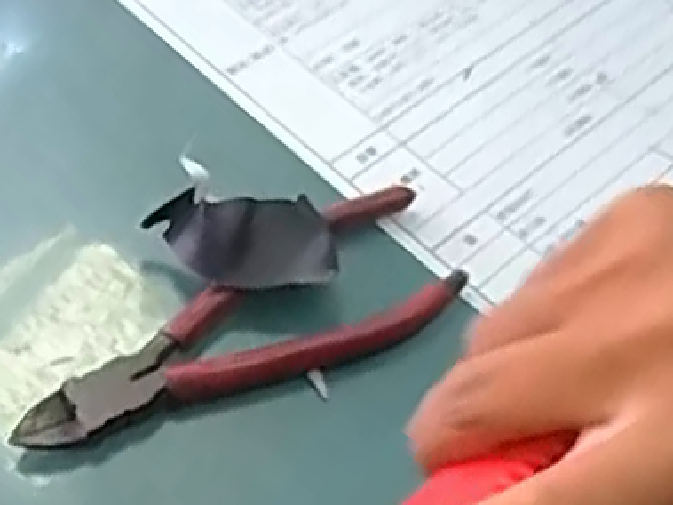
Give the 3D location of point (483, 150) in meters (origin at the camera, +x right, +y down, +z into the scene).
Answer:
(0.055, -0.038, 0.436)

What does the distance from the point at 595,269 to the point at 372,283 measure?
0.151 m

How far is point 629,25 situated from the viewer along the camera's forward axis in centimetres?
48.3

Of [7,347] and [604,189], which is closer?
[7,347]

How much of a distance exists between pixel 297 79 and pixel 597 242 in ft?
0.706

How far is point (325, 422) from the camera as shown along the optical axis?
1.182ft

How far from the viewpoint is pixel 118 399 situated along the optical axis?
343 mm

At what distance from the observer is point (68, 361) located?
0.359 metres

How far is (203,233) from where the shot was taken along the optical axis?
370 millimetres

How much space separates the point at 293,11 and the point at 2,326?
0.186 metres

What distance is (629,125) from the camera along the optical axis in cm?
45.3

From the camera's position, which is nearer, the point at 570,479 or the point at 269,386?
the point at 570,479

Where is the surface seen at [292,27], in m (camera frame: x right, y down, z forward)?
(-0.018, -0.091, 0.466)

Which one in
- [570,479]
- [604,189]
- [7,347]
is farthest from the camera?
[604,189]

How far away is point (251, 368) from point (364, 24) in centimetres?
17.3

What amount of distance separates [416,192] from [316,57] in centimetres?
8.0

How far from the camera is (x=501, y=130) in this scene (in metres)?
0.443

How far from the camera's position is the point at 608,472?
0.706 ft

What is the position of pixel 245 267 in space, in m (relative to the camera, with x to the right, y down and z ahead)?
(-0.030, 0.005, 0.373)

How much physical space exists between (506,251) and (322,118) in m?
0.087

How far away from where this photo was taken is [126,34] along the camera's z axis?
45.2cm

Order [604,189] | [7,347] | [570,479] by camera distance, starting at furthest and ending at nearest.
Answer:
[604,189]
[7,347]
[570,479]
